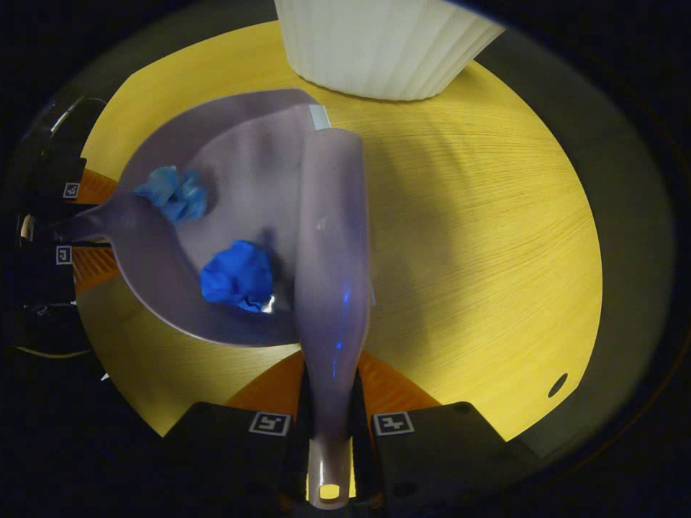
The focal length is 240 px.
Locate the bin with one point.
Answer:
(384, 43)

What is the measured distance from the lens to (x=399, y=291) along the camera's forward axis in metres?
0.156

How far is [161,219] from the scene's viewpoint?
13.3 centimetres

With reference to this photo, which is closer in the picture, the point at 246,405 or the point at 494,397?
the point at 246,405

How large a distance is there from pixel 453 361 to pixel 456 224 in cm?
12.5

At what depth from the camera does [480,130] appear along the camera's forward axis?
155mm

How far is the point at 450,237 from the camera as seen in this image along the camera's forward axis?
158 millimetres

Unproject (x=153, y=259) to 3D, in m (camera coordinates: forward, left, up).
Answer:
(0.123, 0.137, 0.001)

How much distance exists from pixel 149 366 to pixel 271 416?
0.201 metres

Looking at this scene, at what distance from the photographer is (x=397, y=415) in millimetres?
64

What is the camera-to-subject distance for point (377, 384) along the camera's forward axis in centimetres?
9.3

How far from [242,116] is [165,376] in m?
0.273

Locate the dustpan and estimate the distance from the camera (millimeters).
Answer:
(239, 173), 140 millimeters

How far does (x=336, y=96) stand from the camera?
0.144 m

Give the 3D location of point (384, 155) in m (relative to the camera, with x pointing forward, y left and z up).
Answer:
(0.151, -0.030, 0.086)

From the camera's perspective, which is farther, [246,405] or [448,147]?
[448,147]

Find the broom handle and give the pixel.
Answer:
[332, 259]

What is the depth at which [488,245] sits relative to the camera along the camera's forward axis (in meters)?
0.161

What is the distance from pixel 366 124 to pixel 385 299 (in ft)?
0.488
